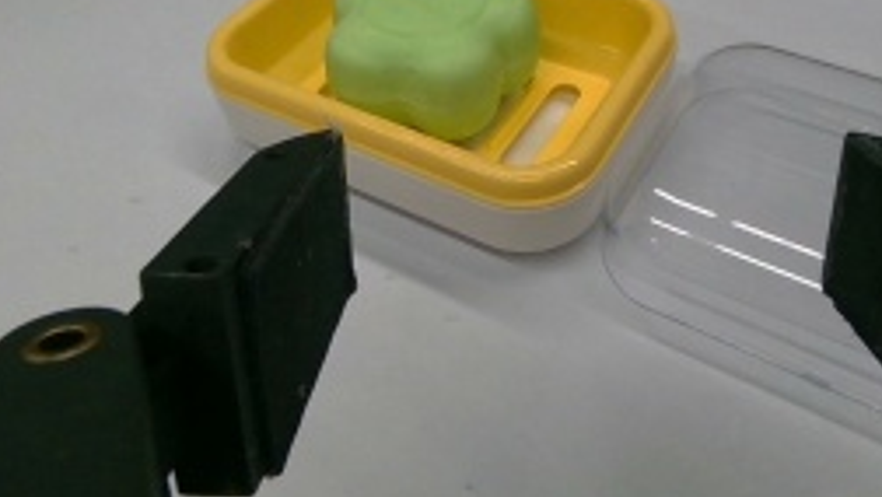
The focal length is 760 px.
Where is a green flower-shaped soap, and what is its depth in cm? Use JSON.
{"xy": [435, 40], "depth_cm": 21.2}
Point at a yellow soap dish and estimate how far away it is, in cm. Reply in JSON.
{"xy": [512, 183], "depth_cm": 18.9}
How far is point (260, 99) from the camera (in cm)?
21.7
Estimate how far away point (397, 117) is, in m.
0.22
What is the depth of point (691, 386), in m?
0.19
